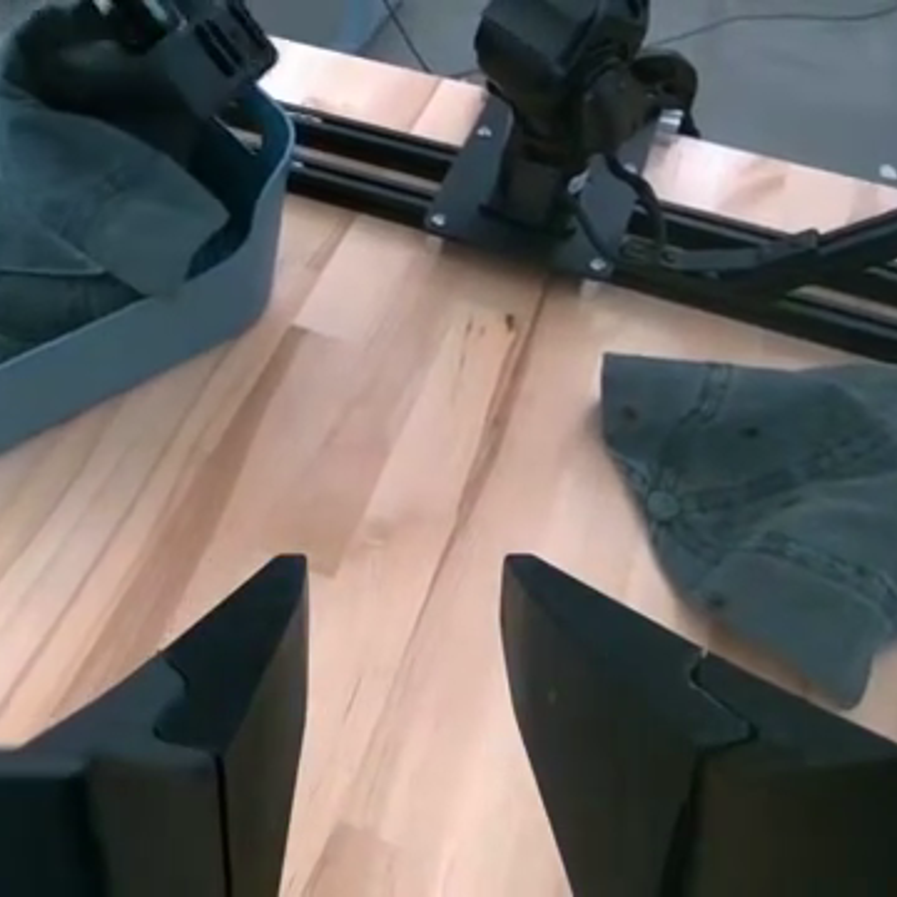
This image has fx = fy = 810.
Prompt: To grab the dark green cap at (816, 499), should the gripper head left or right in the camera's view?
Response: Right

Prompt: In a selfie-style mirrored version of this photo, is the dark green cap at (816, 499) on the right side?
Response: No

